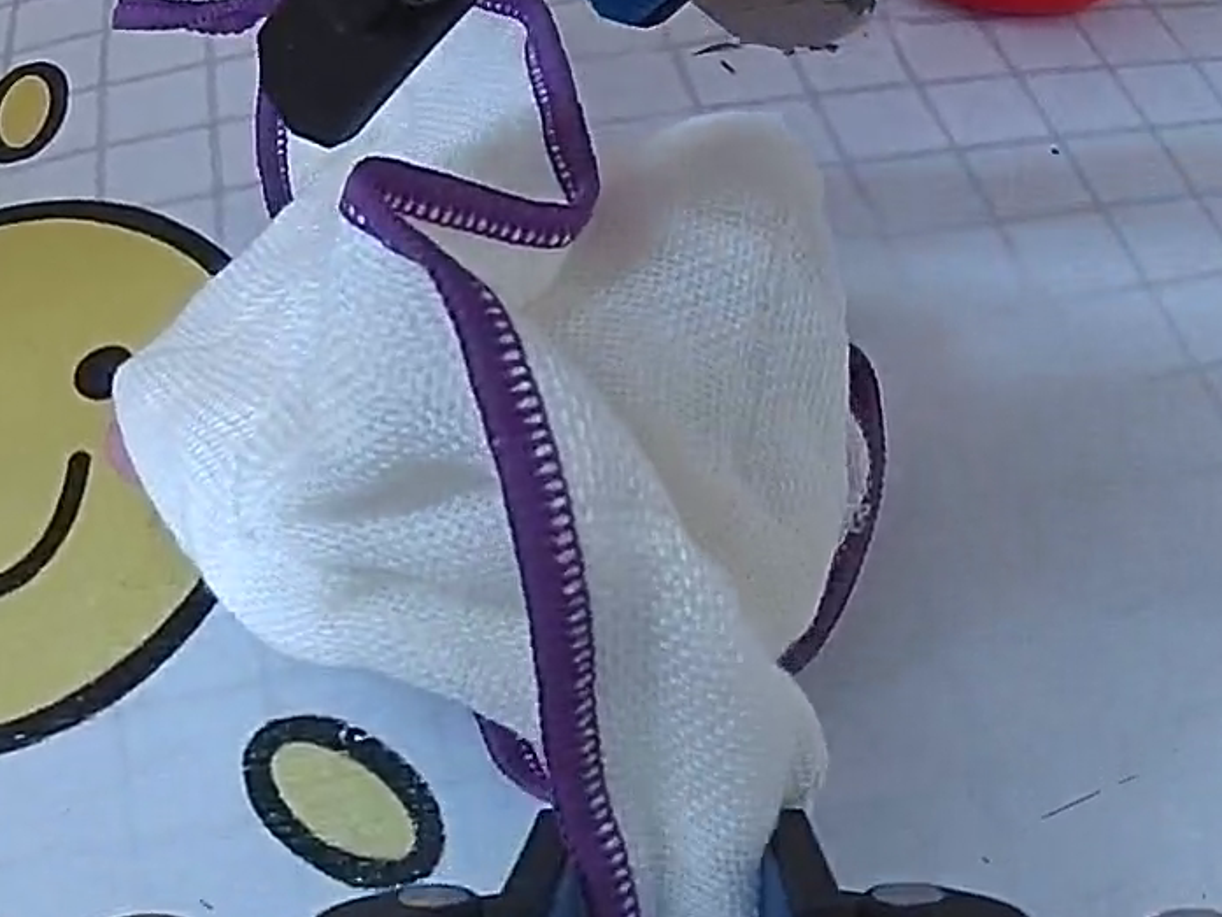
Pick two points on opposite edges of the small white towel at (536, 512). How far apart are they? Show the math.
Actual size ≈ 7.9 cm
Edge pixels: (360, 667), (832, 253)
Apparent size = √((832 - 360)² + (667 - 253)²) = 628 px
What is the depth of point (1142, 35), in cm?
28.2
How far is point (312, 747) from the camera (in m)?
0.18
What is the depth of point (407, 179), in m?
0.14
